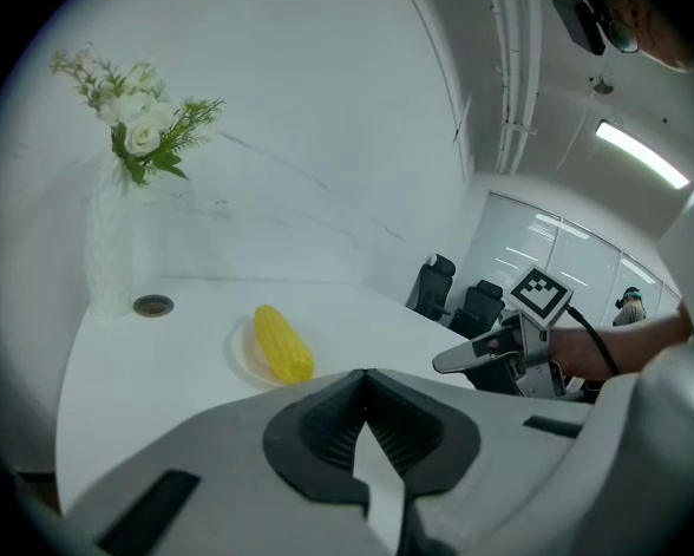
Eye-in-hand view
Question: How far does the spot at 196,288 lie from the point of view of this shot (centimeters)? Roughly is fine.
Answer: Maybe 32 centimeters.

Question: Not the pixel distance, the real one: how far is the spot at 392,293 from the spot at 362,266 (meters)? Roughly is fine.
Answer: About 0.53 meters, straight-line.

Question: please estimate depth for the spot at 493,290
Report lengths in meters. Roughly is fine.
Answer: Approximately 1.83 meters.

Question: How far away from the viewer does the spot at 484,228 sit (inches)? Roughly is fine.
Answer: About 79 inches.

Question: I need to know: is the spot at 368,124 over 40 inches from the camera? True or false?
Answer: False.

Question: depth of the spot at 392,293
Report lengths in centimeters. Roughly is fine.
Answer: Maybe 128 centimeters.

